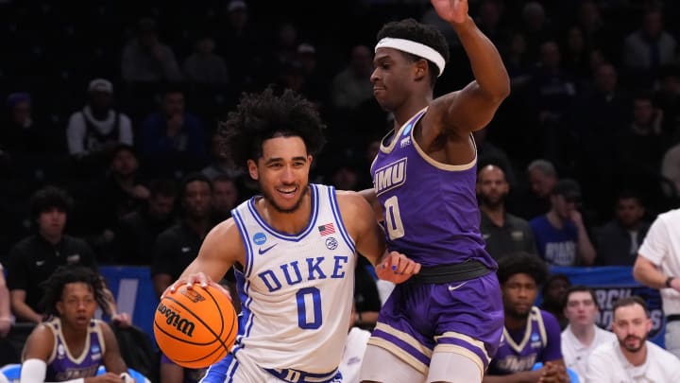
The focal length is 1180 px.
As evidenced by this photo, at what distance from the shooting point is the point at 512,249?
9859 millimetres

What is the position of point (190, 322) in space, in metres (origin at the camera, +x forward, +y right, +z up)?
(5.04, -0.64, -0.56)

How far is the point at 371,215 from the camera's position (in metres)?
5.65

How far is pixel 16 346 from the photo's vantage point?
889cm

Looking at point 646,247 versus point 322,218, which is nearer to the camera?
point 322,218

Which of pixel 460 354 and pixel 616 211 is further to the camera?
pixel 616 211

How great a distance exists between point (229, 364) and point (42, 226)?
177 inches

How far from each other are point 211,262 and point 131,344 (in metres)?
3.81

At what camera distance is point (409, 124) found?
548 cm

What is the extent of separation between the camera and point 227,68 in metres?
13.9

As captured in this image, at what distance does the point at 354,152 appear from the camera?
12.8 m

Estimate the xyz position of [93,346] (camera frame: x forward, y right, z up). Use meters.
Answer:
(8.46, -1.76, -1.11)

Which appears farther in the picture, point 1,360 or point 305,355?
point 1,360

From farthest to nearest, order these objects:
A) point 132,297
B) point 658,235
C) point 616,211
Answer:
point 616,211 → point 132,297 → point 658,235

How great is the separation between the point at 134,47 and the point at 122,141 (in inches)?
70.9

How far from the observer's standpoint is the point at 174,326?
5.06 meters

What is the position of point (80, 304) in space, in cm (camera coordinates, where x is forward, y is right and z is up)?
(837, -183, -80)

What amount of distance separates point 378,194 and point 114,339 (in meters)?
3.61

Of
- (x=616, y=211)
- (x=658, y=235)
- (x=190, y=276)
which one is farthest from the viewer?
(x=616, y=211)

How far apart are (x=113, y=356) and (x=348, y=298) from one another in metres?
3.46

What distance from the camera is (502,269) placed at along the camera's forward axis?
28.7ft

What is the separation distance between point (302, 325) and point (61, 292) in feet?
11.6

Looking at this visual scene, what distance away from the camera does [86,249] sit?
31.4ft
